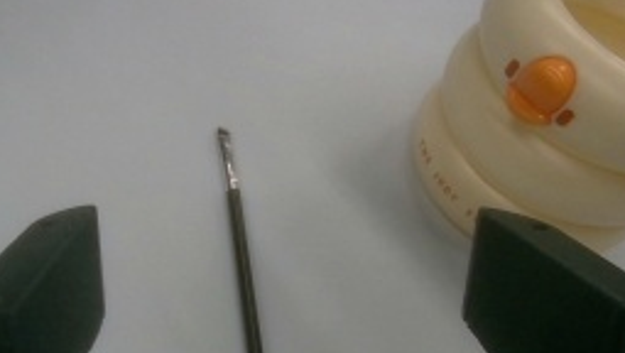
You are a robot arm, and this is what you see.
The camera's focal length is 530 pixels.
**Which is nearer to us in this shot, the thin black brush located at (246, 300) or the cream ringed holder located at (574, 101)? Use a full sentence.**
In this photo, of the thin black brush located at (246, 300) and the cream ringed holder located at (574, 101), the one closer to the camera is the cream ringed holder.

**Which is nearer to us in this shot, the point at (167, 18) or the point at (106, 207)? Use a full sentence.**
In this photo, of the point at (167, 18) and the point at (106, 207), the one closer to the camera is the point at (106, 207).

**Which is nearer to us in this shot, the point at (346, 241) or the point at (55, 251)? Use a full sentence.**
In this photo, of the point at (346, 241) and the point at (55, 251), the one closer to the camera is the point at (55, 251).

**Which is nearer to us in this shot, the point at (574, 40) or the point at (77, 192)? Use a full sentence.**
In this photo, of the point at (574, 40) and the point at (77, 192), the one closer to the camera is the point at (574, 40).

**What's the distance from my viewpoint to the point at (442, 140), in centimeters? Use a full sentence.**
The z-distance from the camera to the point at (442, 140) is 23.6 cm.

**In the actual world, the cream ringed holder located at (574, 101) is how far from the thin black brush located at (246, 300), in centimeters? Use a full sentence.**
distance from the cream ringed holder located at (574, 101) to the thin black brush located at (246, 300) is roughly 13.2 cm

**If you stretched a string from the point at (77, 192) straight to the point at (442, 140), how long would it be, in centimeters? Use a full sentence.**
Measured in 3D, the distance from the point at (77, 192) to the point at (442, 140) is 15.8 cm.

